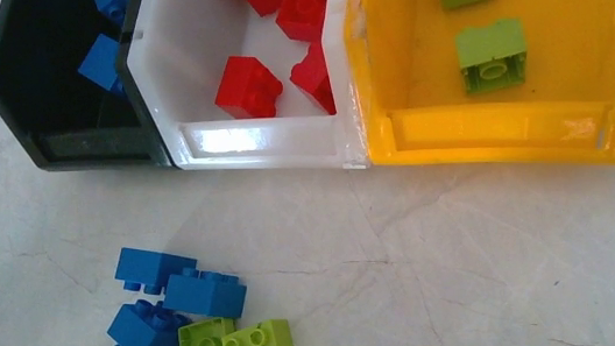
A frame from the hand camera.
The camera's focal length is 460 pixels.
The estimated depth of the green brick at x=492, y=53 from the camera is 21.7 cm.
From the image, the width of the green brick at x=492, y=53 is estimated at 3.1 cm.
